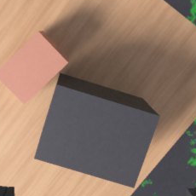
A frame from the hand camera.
Camera distance of the block at 97,130? Round it. Use a full sentence.
=> The z-distance from the camera to the block at 97,130 is 23 cm.
Please give distance of the spot at pixel 64,28 from the spot at pixel 83,98. Round it. Use a full sentence.
=> The spot at pixel 64,28 and the spot at pixel 83,98 are 8 cm apart.
What is the true 3D distance from the spot at pixel 124,130 to the block at 97,130? Round it. Use a full sentence.
=> The estimated distance from the block at 97,130 to the spot at pixel 124,130 is 2 cm.
What is the depth value of the spot at pixel 83,98? Round it. Use a full sentence.
=> Along the camera's viewing axis, the spot at pixel 83,98 is 22 cm out.
How far into the scene is the spot at pixel 94,120, counting from the camera? Round it. Use a full sentence.
=> The spot at pixel 94,120 has a depth from the camera of 23 cm.
Of the spot at pixel 124,130 and the spot at pixel 64,28, which lies nearer to the camera? Use a full sentence.
=> In the depth comparison of the spot at pixel 124,130 and the spot at pixel 64,28, the closer one is the spot at pixel 124,130.
